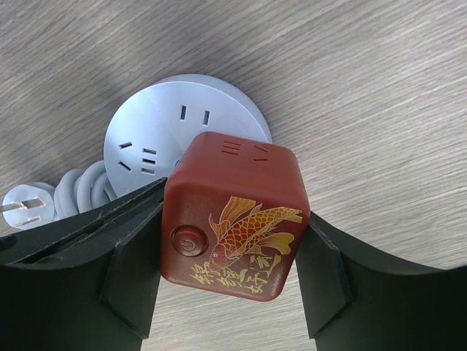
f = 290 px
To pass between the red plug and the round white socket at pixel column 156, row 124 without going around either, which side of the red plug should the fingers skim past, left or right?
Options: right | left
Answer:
left
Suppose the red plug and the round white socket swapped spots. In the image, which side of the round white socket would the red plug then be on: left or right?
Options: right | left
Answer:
left
